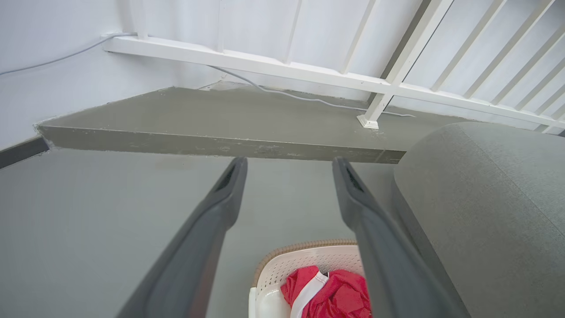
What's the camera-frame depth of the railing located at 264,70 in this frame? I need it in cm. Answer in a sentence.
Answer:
The depth of the railing located at 264,70 is 60.5 cm.
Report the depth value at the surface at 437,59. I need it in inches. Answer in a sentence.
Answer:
The camera sees the surface at 437,59 at a depth of 34.3 in.
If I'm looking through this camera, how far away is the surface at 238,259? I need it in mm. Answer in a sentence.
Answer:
The surface at 238,259 appears at a camera distance of 451 mm.
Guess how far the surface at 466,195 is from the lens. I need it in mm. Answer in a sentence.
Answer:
The surface at 466,195 is at a depth of 411 mm.
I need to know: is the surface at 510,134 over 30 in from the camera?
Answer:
No
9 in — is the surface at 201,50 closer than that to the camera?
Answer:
No
